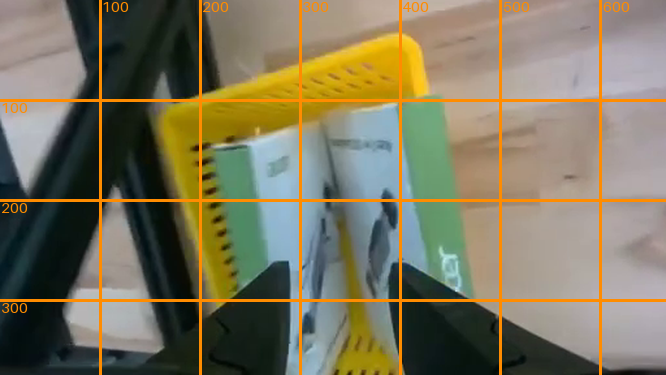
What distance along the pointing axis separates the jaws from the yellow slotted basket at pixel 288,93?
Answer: 8.7 cm
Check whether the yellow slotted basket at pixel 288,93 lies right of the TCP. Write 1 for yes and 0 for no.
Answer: 0
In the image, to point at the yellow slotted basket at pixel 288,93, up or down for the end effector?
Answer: Up
